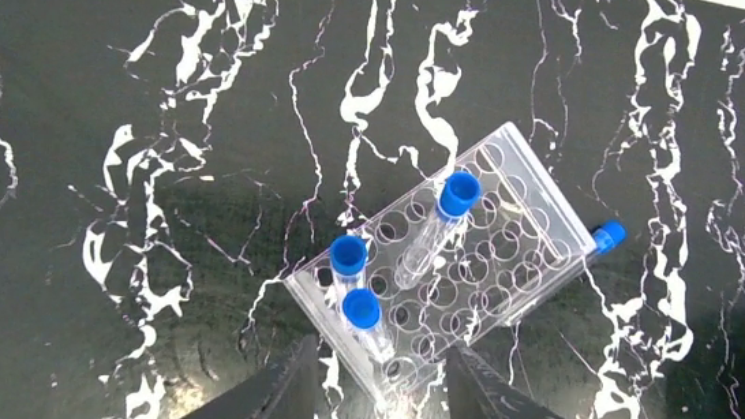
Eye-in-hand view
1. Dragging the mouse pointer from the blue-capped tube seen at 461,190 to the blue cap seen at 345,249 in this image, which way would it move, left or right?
left
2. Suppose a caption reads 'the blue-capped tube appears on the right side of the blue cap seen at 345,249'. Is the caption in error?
no
